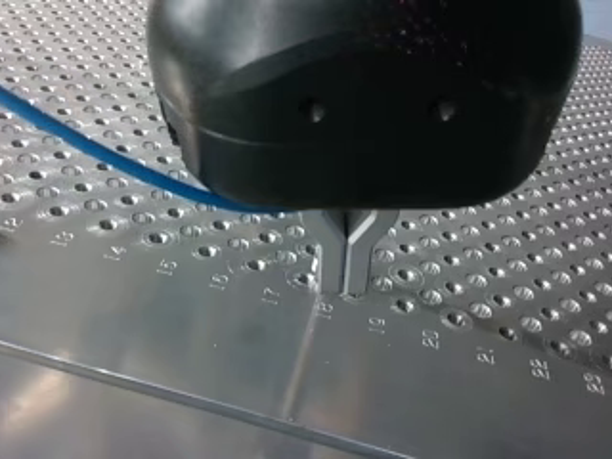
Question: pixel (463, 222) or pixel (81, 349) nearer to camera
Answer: pixel (81, 349)

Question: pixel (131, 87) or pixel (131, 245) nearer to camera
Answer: pixel (131, 245)

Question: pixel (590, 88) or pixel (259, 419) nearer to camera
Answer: pixel (259, 419)

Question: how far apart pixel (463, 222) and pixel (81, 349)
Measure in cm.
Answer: 18.9

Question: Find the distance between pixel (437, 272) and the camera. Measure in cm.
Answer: 24.8

